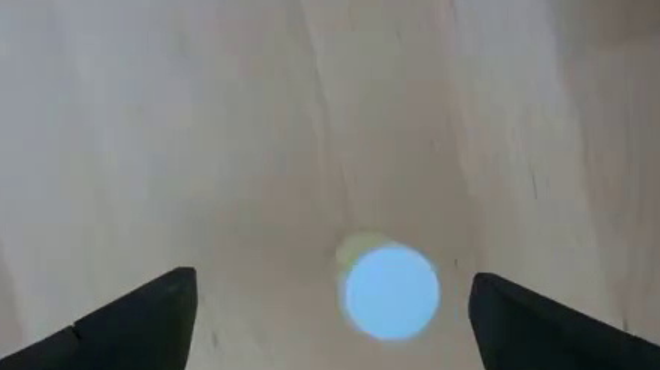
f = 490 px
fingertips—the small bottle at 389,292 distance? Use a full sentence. From the end effector fingertips to the small bottle at 389,292 it is 28 millimetres.
